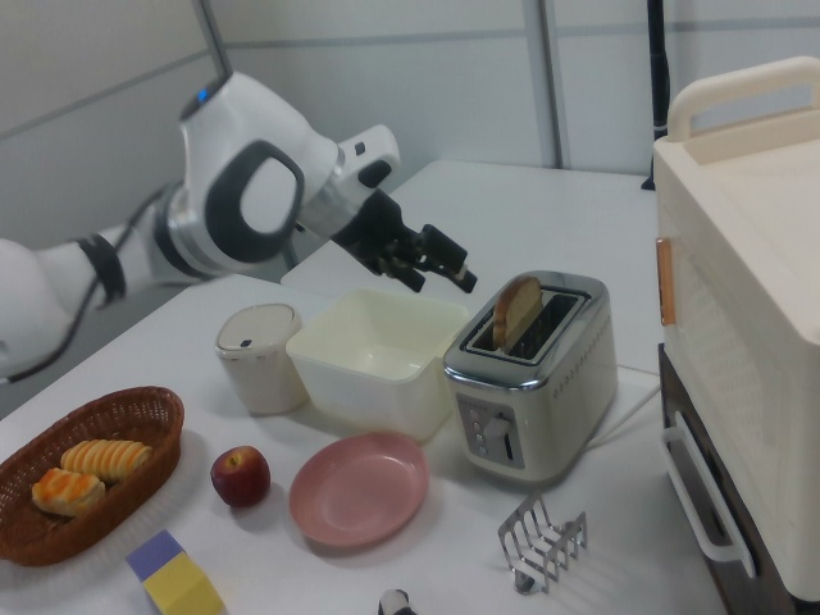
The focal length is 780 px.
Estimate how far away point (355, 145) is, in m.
0.778
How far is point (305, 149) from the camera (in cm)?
73.6
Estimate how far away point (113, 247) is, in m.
0.711
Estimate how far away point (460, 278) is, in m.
0.848
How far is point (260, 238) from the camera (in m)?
0.680
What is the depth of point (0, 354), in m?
0.525
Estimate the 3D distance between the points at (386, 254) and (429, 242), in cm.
7.6
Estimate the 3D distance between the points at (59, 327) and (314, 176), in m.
0.280
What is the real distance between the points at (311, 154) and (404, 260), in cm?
16.0
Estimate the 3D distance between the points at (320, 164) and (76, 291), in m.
0.249
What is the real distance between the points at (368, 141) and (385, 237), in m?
0.100
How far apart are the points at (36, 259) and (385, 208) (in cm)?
34.8
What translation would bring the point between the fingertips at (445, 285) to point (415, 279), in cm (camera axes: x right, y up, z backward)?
-3.4, 0.7, -2.8
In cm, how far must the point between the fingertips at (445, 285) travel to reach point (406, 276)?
5.0
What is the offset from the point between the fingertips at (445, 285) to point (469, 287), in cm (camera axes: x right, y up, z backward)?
2.5, -0.4, 4.6
